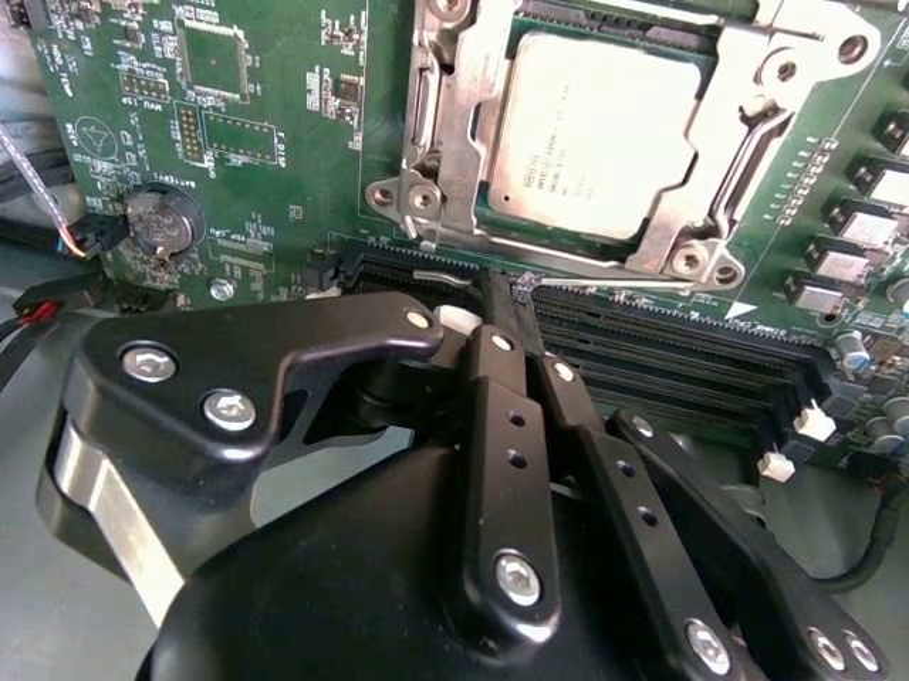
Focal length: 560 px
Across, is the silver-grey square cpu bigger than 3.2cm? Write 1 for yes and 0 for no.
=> 1
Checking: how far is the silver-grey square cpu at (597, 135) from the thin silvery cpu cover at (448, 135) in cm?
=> 3.4cm
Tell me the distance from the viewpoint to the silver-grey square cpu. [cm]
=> Somewhere near 12.5cm.
